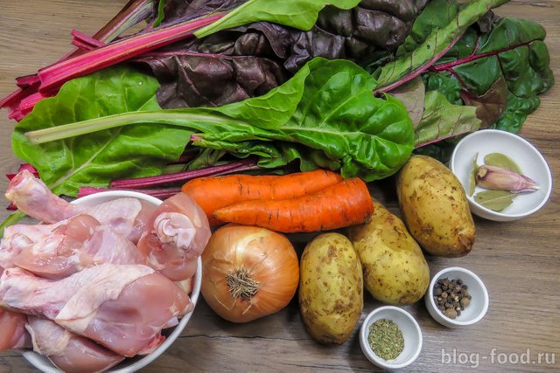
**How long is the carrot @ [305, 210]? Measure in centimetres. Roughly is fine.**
roughly 13 cm

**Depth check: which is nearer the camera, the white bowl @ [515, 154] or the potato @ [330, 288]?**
the potato

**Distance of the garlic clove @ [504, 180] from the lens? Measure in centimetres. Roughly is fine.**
roughly 67 cm

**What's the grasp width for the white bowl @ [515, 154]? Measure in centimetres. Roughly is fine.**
roughly 9 cm

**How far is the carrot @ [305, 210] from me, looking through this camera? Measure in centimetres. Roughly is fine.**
roughly 64 cm

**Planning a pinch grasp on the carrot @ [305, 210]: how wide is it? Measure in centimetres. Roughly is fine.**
roughly 3 cm

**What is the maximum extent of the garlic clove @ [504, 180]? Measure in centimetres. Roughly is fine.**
roughly 6 cm

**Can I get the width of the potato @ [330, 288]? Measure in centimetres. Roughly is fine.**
roughly 5 cm

